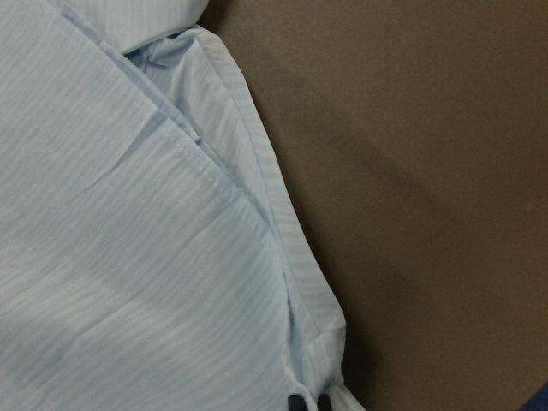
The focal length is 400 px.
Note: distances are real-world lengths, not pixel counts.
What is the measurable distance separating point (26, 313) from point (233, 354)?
12.0 centimetres

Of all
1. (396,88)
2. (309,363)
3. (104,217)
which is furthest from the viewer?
(104,217)

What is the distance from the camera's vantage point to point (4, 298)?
8.64 inches

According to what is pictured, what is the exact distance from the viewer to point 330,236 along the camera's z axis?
19.0cm

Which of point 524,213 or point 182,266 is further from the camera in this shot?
point 182,266

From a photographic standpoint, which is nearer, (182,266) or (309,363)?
(309,363)

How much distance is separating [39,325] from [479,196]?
0.232 m

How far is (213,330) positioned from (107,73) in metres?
0.149

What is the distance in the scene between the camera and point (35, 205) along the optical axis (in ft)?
0.725

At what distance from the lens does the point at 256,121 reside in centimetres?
19.8

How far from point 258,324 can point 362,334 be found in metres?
0.049

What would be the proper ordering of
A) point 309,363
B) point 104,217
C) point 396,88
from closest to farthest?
point 309,363 < point 396,88 < point 104,217

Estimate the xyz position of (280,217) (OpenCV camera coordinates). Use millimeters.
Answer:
(2, 6, 182)

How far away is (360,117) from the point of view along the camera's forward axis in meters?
0.190

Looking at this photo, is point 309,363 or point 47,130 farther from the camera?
point 47,130

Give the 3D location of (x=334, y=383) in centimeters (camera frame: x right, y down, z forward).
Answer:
(2.3, 6.8, 15.1)

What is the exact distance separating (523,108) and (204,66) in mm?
153

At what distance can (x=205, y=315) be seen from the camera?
19.6 cm

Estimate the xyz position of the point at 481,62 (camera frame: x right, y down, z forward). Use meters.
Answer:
(0.095, -0.065, 0.181)

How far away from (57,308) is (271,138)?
14.6 cm

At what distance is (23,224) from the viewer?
222mm

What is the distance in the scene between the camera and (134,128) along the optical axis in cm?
21.1

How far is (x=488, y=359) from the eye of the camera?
174 mm
